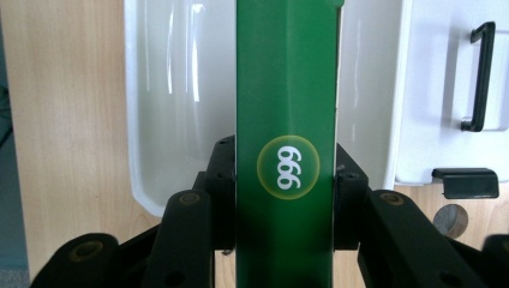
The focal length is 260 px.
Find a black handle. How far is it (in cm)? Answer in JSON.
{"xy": [479, 75], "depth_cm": 24.9}
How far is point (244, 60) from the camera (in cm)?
7.4
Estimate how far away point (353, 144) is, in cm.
31.0
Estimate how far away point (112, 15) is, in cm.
26.9
